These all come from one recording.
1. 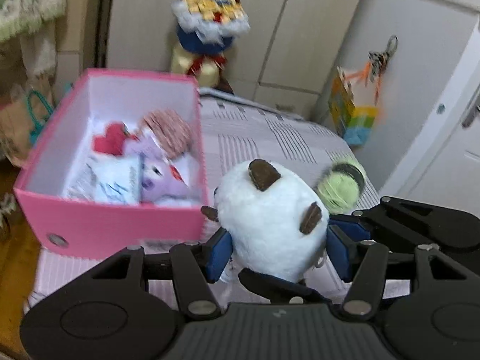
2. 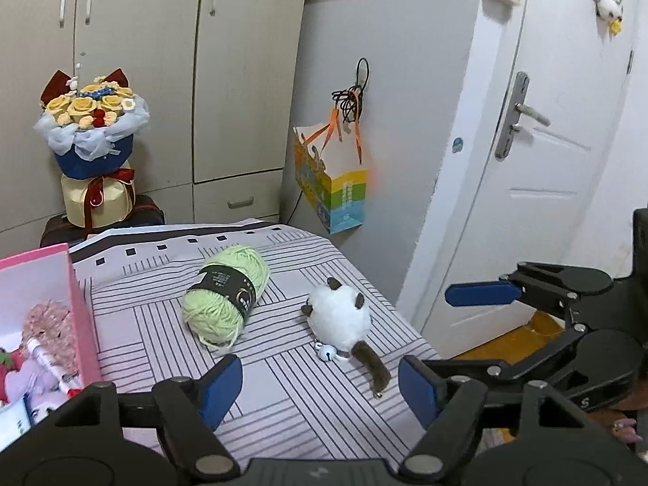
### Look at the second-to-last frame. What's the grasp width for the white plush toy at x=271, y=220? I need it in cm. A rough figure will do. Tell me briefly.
8 centimetres wide.

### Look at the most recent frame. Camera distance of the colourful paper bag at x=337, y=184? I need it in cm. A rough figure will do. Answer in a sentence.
I'd say 83 centimetres.

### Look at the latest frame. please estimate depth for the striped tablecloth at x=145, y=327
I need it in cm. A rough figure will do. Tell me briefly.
Estimated at 40 centimetres.

